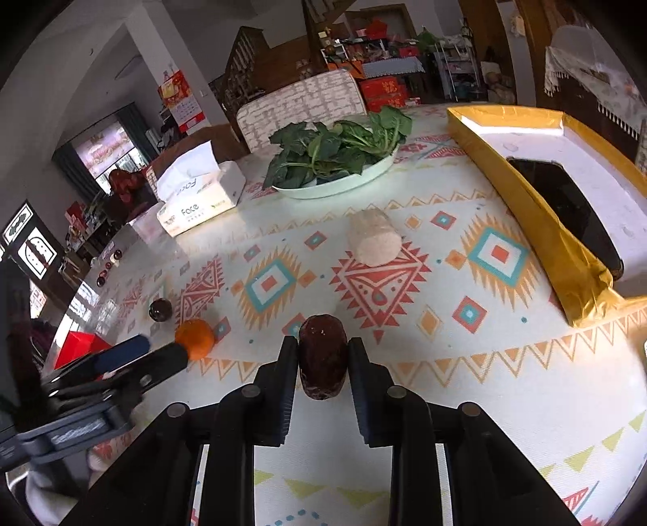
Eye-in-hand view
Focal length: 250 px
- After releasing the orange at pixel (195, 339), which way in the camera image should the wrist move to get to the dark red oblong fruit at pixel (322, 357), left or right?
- right
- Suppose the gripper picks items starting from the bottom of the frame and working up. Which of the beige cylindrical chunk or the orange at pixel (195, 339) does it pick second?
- the beige cylindrical chunk
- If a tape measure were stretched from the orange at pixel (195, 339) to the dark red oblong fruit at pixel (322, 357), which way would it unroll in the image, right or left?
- right
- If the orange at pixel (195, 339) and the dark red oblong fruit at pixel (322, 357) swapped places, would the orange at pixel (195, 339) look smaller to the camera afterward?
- no
